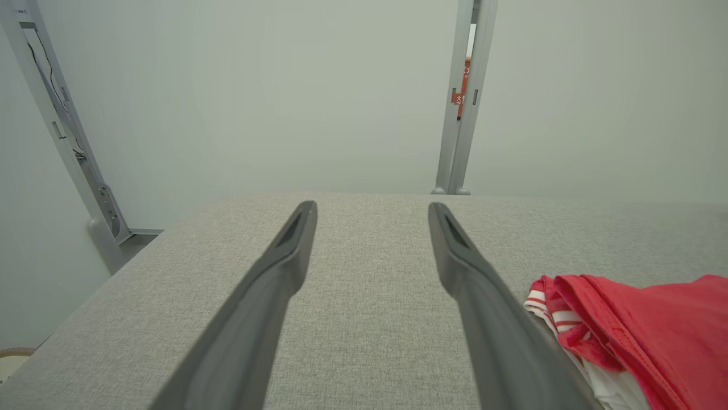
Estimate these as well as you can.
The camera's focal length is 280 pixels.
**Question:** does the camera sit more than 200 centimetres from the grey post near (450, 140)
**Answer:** nope

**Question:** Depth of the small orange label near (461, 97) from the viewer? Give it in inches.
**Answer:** 26.3

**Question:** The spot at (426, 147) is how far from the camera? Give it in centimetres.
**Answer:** 72.7

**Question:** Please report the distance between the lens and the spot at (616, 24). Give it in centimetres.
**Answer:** 58.0

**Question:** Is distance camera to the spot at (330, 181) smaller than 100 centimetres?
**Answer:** yep

